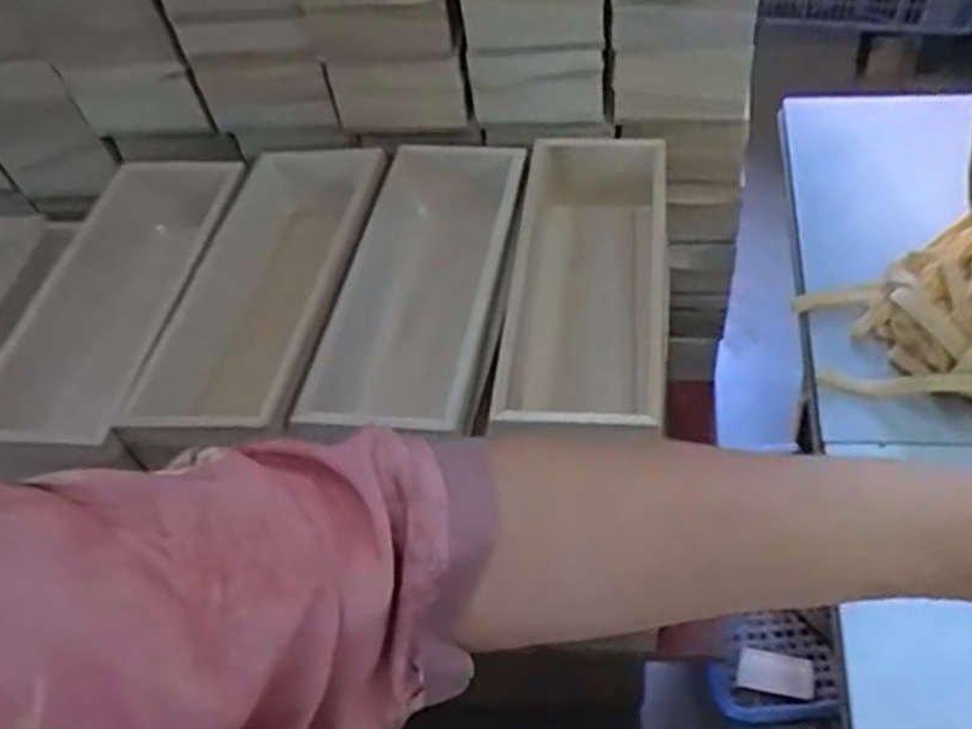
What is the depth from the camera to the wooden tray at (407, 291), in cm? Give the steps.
Edge pixels: (462, 147), (381, 427)
Physical size across the line of sight ≈ 20.8 cm
Size in the image = √((462 - 381)² + (427 - 147)²) = 291 px
Focal length ≈ 860 px
Distance from the camera = focal length × physical size / size in the image = 860 × 20.8 / 291 = 61.5 cm
